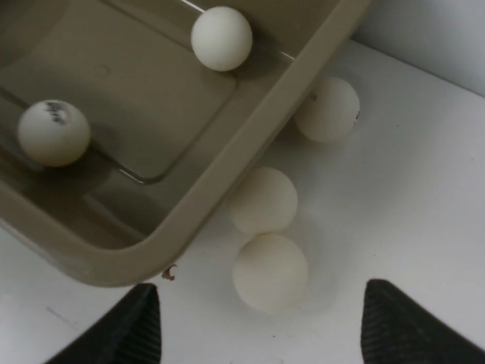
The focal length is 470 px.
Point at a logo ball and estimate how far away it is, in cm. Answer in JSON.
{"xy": [53, 133], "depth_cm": 27.5}
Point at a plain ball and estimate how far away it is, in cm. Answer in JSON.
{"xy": [220, 37], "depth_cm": 30.4}
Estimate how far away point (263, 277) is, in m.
0.24
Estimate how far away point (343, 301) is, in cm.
26.7
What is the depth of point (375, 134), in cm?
31.0
